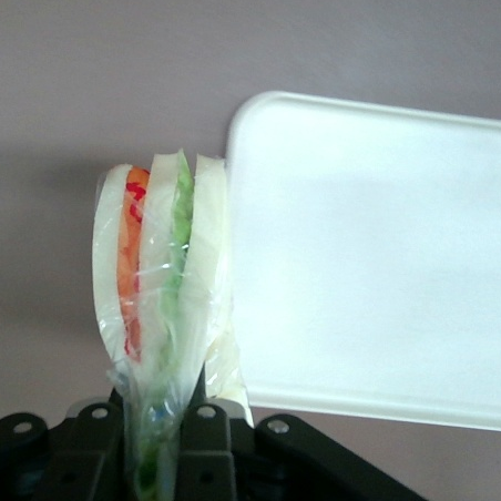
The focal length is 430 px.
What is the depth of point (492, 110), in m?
0.33
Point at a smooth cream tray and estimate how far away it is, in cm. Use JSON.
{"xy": [395, 257], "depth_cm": 35.8}
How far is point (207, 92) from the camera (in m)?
0.32
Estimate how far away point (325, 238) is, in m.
0.35
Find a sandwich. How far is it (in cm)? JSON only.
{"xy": [162, 268], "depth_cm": 13.6}
